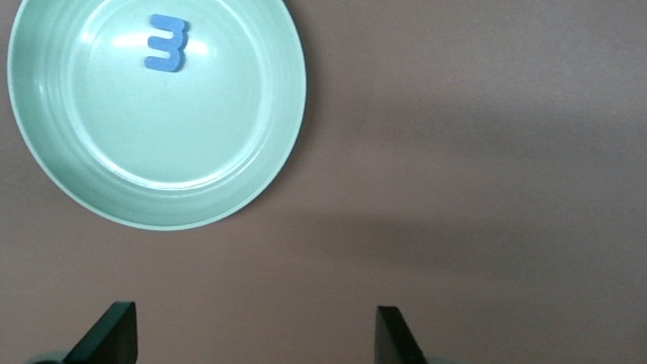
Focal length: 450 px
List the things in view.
A pale green plate, a blue number 3, a brownish surface and two dark gripper fingers.
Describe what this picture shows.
A pale green plate holding a blue number 3 sits on a plain brownish surface, with two dark gripper fingers visible at the bottom edge.
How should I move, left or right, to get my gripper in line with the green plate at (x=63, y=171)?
left
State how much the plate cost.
I can't tell the plate's price from the photo.
